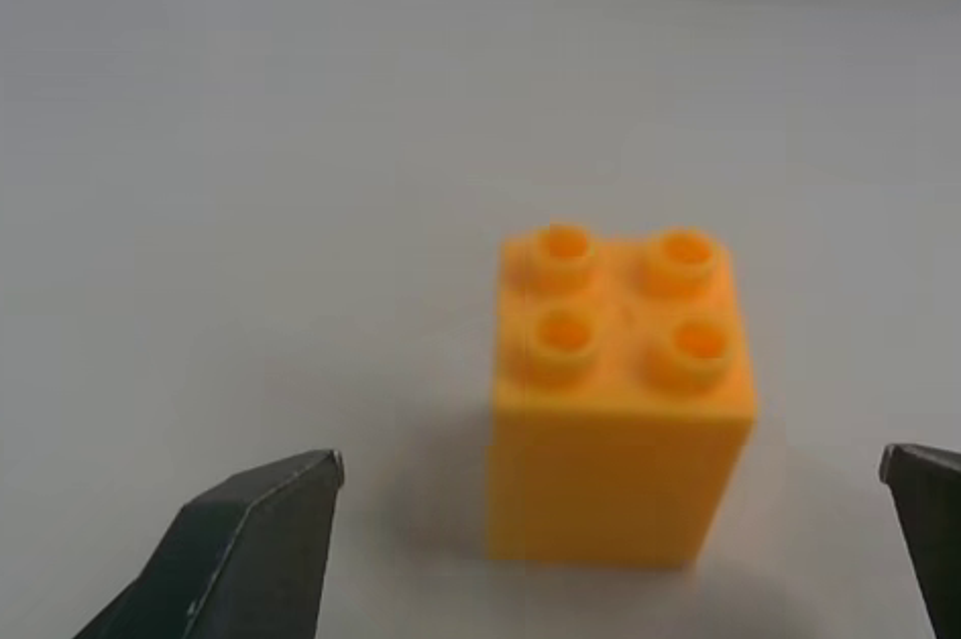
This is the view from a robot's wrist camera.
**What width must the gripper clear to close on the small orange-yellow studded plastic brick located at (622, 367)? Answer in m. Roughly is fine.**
0.03 meters

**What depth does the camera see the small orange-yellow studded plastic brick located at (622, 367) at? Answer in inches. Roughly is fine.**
4 inches

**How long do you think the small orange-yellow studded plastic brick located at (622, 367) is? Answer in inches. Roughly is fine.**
2 inches

